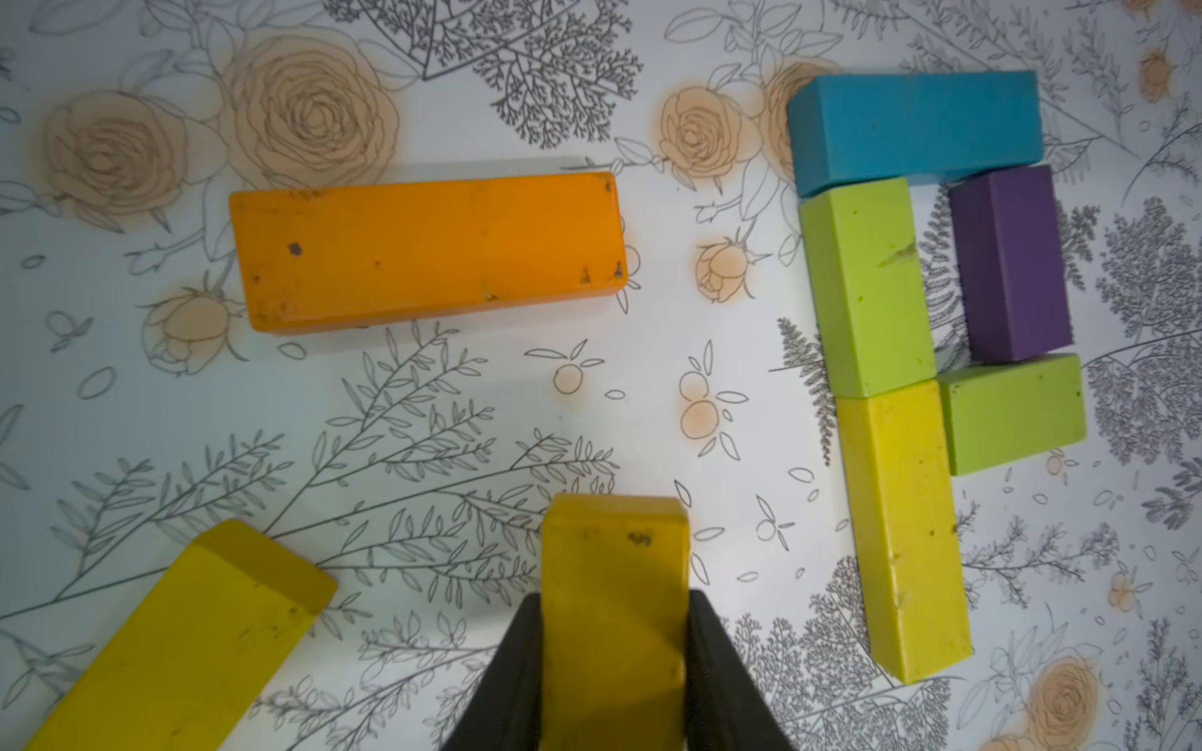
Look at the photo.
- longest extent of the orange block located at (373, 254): 3.4 in
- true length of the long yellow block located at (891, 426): 3.5 in
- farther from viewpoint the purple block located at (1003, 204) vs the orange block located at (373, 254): the purple block
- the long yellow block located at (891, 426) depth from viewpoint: 5.2 in
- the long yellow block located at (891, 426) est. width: 1.2 in
